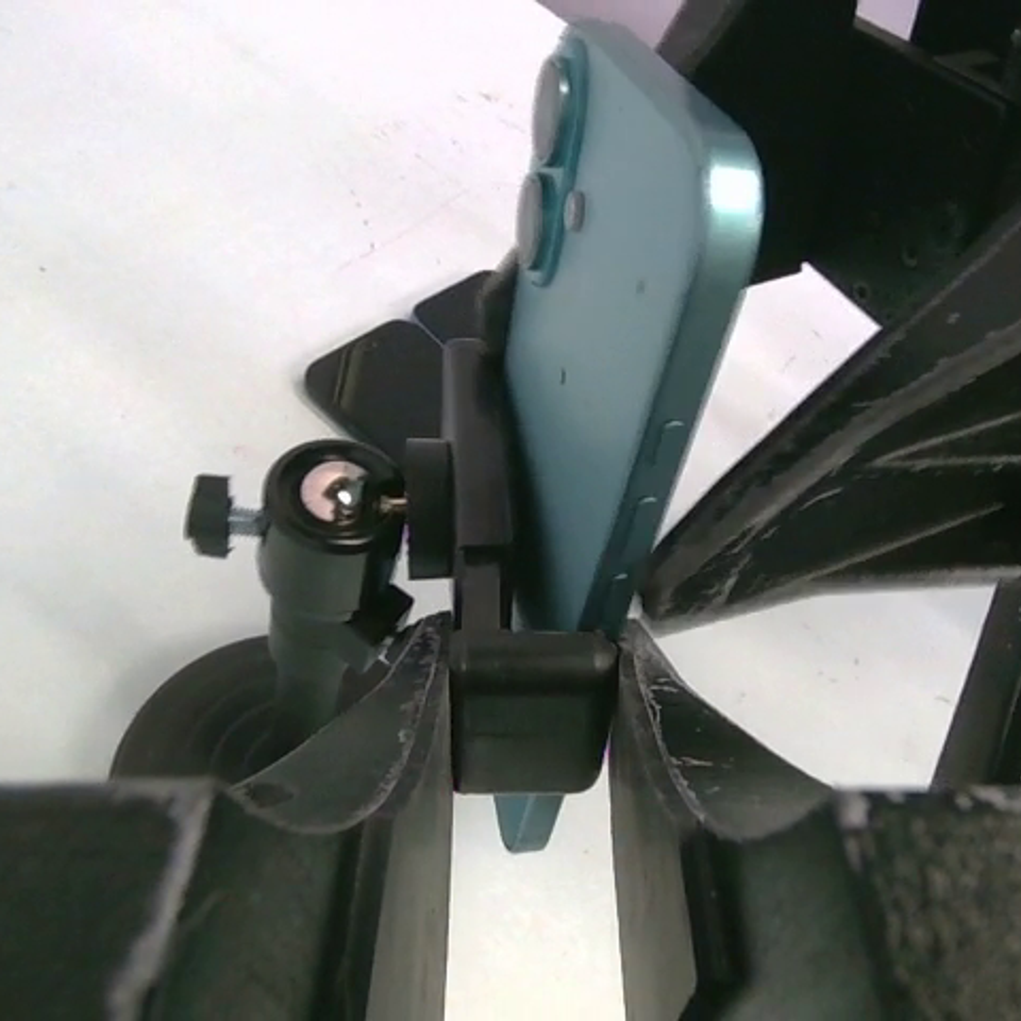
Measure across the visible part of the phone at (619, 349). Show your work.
True span ≈ 7.6 cm
Edges: (578, 628), (663, 60)
Apparent span = sqrt((663 - 578)^2 + (628 - 60)^2) = 574 px
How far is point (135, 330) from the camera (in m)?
0.383
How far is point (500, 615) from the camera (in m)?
0.135
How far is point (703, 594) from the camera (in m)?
0.130
